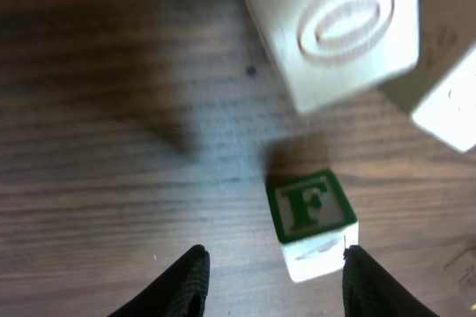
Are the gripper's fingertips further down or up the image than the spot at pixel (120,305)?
The gripper's fingertips are further up in the image.

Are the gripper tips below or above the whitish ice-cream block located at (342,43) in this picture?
In the picture, the gripper tips are below the whitish ice-cream block located at (342,43).

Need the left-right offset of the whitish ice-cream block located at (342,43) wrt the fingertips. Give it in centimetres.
It's 1.5 centimetres right.

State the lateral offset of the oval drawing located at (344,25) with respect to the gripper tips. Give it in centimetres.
Something like 1.5 centimetres right.

